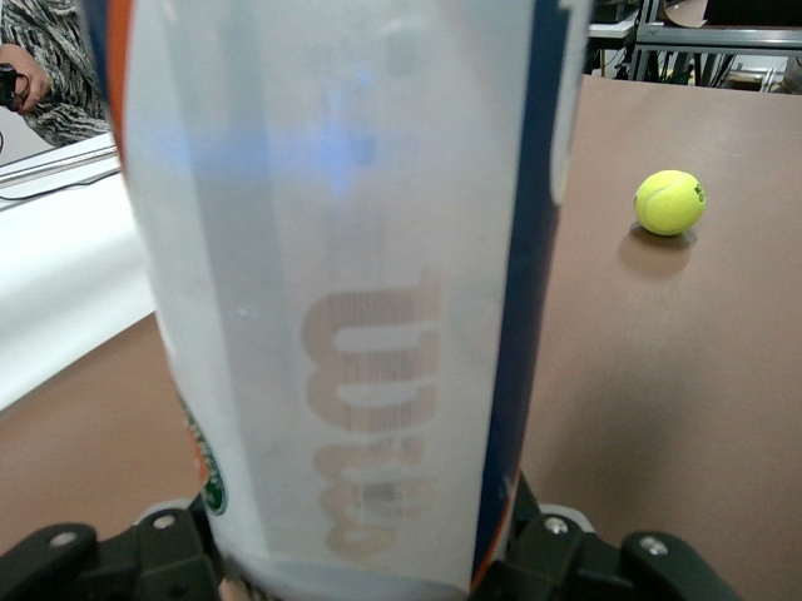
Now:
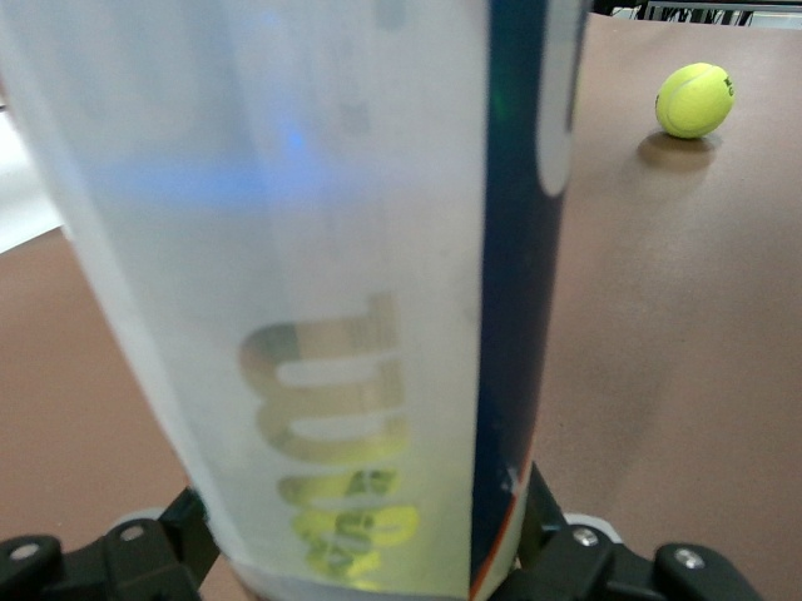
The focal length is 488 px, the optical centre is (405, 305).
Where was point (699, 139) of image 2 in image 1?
[676, 236]
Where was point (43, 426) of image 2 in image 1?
hidden
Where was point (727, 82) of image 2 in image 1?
[697, 189]
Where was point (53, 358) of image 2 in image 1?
[100, 503]
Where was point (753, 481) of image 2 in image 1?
out of view
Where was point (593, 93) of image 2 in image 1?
[579, 177]
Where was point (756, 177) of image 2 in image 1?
[725, 282]
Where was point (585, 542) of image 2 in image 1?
on the gripper
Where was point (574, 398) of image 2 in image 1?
hidden
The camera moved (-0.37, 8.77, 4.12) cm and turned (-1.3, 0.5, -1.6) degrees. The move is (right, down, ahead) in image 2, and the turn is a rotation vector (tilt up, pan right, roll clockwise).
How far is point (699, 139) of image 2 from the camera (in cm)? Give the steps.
Match in image 1: (676, 236)
Lens distortion: small
With the camera's turn undone = (676, 236) rotated by (1.3, -0.5, 1.6) degrees = (673, 233)
Disparity in y = 233 - 139 = 94 px
Pixels from centre = 233 - 305 = -72 px
Depth = (focal length * move down - pixels from centre * move ahead) / disparity = (488 * 8.77 - (-72) * 4.12) / 94 = (4279.76 - (-296.64)) / 94 = 4576.4 / 94 = 48.7 cm
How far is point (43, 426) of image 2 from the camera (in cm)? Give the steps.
Match in image 1: hidden, so can't triangulate
Depth ~ 24.2 cm
